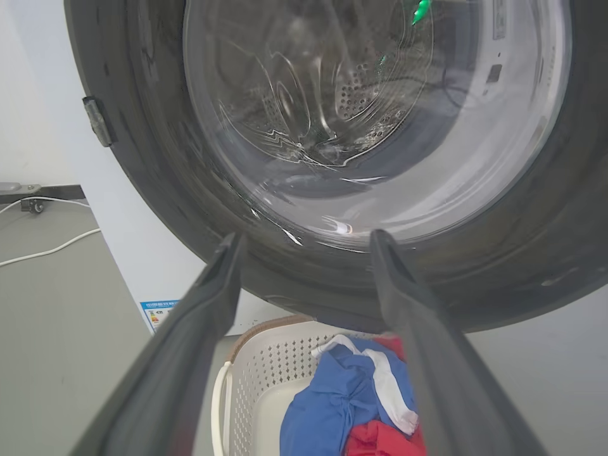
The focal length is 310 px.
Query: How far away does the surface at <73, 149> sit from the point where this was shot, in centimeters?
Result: The depth is 35.0 cm.
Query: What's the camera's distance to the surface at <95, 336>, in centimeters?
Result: It's roughly 63.8 cm from the lens.
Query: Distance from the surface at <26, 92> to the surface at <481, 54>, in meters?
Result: It comes to 1.067 m.
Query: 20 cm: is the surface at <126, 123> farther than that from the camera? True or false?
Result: True
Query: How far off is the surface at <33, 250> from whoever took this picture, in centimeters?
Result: 84.2 cm or so.
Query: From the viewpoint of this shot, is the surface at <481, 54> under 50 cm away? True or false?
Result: True
